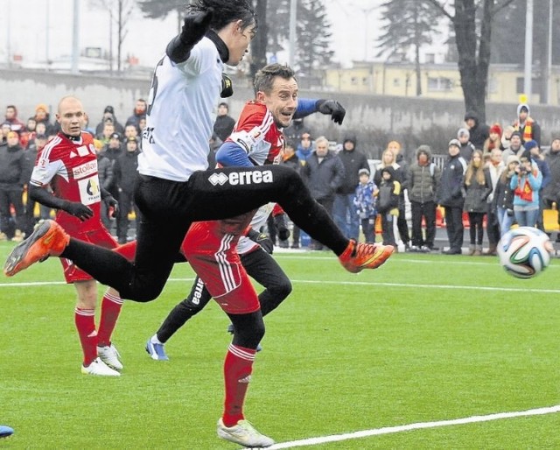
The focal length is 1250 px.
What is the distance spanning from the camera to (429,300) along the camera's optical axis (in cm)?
1484

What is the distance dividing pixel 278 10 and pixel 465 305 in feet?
209

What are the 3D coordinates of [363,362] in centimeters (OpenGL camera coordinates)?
(68, -112, -1023)

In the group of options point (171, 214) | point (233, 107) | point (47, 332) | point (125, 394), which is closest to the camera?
point (171, 214)

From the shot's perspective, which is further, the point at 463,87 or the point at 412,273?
the point at 463,87

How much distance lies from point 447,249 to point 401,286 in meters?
6.66

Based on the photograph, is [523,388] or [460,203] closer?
[523,388]

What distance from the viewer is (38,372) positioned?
9.70m

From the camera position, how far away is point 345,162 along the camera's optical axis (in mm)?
22953

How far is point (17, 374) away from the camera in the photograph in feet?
31.6

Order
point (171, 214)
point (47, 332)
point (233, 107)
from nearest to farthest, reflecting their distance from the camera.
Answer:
point (171, 214) < point (47, 332) < point (233, 107)

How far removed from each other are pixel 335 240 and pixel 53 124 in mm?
20364

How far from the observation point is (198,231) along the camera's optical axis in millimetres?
7637

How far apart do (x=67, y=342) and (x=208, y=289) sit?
4.31m

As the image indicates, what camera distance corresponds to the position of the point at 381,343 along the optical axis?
37.2ft

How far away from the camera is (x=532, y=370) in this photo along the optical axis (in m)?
9.79

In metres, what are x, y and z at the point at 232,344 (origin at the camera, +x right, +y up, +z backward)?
(-0.27, -0.69, -7.20)

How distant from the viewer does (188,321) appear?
505 inches

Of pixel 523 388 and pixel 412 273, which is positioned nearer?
pixel 523 388

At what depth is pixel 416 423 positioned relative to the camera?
7.75m

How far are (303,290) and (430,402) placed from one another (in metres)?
7.40

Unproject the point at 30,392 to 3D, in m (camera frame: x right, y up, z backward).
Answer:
(-1.77, -1.18, -8.86)

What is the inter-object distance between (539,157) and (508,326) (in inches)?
352
